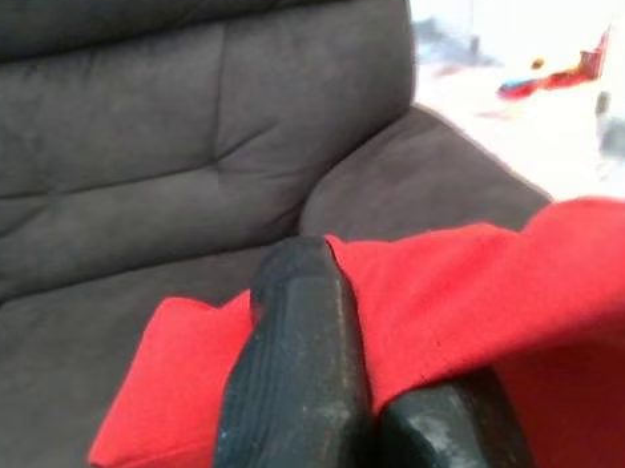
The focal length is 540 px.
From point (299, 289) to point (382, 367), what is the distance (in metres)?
0.015

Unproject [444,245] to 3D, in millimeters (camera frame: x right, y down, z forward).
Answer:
(19, 2, 78)

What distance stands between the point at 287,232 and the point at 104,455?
694 mm

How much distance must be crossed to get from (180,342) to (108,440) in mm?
19

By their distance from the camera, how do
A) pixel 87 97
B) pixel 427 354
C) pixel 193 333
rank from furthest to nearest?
pixel 87 97 → pixel 193 333 → pixel 427 354

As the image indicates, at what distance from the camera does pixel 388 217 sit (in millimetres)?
617

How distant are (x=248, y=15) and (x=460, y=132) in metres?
0.340

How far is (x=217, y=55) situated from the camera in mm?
725

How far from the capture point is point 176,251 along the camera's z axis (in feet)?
2.506

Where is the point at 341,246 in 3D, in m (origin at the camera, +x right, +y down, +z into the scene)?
(0.005, 0.002, 0.095)

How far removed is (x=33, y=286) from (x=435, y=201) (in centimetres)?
57.2

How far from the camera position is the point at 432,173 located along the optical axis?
651 mm

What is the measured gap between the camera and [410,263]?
78 millimetres

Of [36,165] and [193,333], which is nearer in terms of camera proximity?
[193,333]

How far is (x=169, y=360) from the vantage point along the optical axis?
95mm

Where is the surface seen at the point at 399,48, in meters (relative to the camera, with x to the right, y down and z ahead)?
(0.126, -0.271, 0.785)

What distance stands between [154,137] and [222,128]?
92 millimetres

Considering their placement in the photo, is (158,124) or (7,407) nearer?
(7,407)

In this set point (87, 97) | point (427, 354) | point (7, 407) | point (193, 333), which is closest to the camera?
point (427, 354)

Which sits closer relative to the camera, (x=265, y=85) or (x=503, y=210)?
(x=503, y=210)

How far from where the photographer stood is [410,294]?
70 mm

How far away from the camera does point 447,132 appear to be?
760 millimetres

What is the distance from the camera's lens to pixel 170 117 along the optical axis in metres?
0.727
